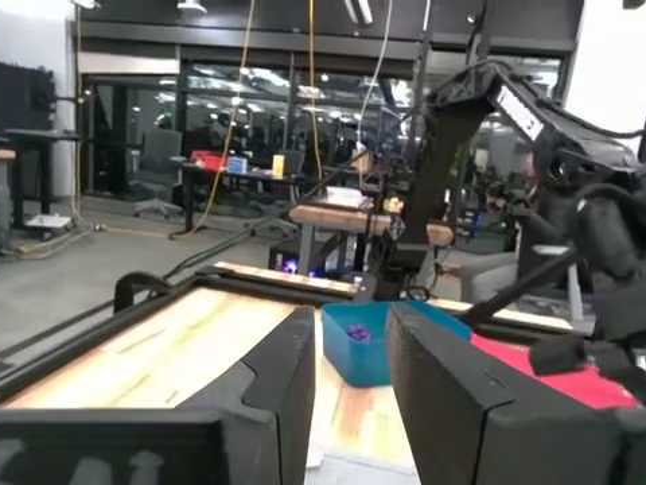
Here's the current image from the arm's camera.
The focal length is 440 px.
| the spot at pixel column 501, row 325 distance from viewpoint | 78 cm |
| Euclidean the spot at pixel column 467, row 419–the spot at pixel column 501, row 325 | 78 cm |
| camera range to the spot at pixel column 626, row 90 | 369 cm |
